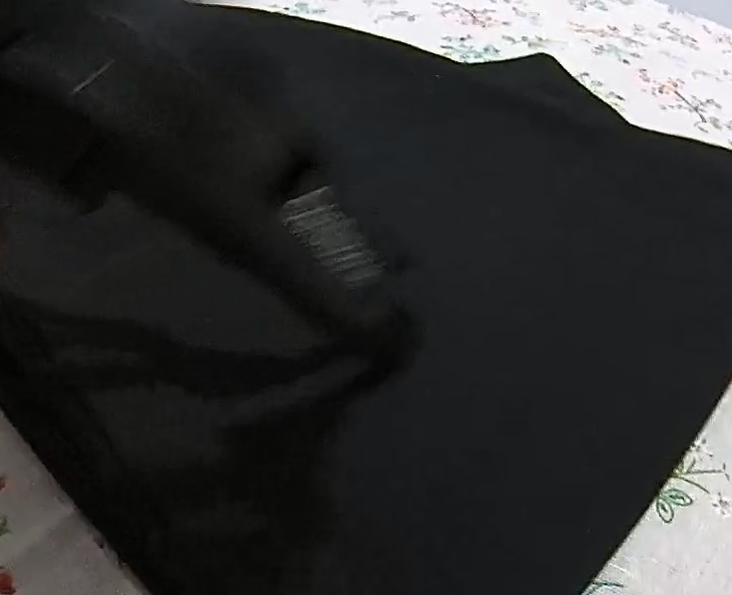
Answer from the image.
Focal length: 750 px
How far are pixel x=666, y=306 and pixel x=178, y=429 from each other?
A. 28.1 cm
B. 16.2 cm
B. 16.2 cm
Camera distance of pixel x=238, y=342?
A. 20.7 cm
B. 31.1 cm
A. 20.7 cm
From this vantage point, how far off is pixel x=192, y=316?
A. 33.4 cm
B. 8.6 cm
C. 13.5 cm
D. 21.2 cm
D. 21.2 cm
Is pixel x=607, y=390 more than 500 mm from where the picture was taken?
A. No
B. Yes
A. No
